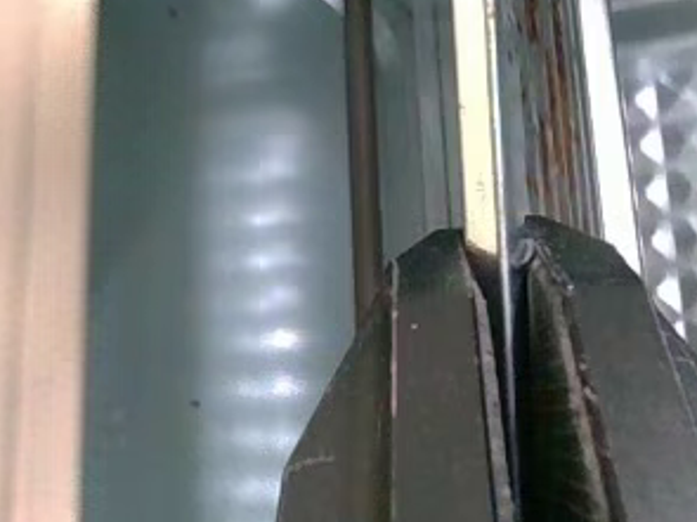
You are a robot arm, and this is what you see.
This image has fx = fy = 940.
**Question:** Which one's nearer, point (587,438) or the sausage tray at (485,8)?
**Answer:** point (587,438)

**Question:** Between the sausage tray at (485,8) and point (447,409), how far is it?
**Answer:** approx. 4.2 cm

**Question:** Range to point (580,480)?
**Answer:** approx. 6.4 cm

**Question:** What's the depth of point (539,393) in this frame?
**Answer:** approx. 7.4 cm

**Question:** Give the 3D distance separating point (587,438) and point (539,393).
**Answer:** approx. 0.9 cm

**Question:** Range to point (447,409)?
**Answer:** approx. 6.7 cm

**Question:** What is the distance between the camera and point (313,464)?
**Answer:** approx. 6.8 cm

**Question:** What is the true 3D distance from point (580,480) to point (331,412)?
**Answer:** approx. 1.9 cm

